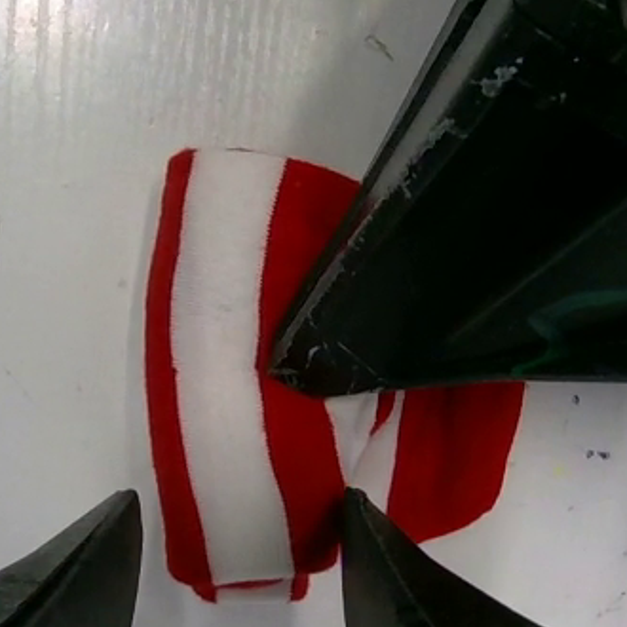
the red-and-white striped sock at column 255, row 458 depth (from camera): 5.7 inches
